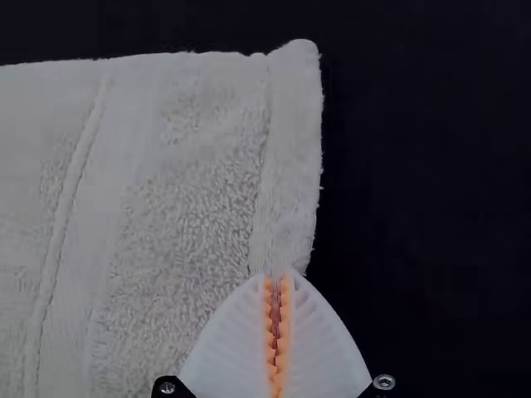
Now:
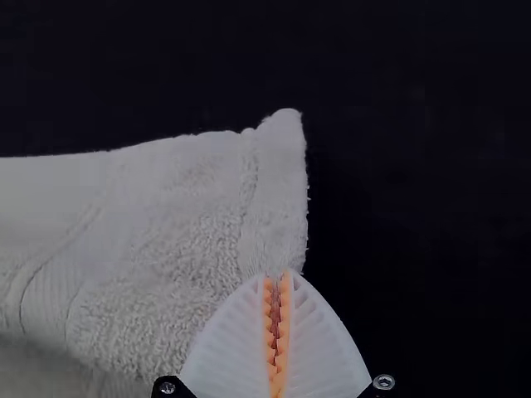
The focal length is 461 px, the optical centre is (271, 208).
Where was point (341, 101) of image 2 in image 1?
[384, 269]
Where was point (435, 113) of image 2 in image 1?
[513, 283]
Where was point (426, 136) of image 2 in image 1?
[500, 325]
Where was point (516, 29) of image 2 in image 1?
out of view
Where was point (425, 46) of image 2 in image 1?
[500, 160]
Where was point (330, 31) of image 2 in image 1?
[365, 129]
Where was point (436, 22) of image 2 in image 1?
[511, 115]
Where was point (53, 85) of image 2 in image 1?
out of view
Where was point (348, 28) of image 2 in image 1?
[391, 123]
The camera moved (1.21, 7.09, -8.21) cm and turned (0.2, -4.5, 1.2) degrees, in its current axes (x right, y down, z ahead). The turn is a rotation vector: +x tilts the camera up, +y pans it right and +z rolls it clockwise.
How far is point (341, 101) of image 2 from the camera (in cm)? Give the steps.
Match in image 1: (384, 269)
Lens distortion: small
Corrected for the turn = (384, 269) rotated by (-0.2, 4.5, -1.2) degrees = (425, 269)
Parallax in y = 269 - 101 = 168 px
Pixels from centre = 269 - 208 = 61 px
Depth = (focal length * move down - pixels from centre * move ahead) / parallax = (461 * 7.09 - 61 * (-8.21)) / 168 = (3268.49 - (-500.81)) / 168 = 3769.3 / 168 = 22.4 cm
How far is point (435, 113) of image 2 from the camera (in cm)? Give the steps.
Match in image 1: (513, 283)
Lens distortion: too large to triangulate
Estimated depth: about 20.7 cm
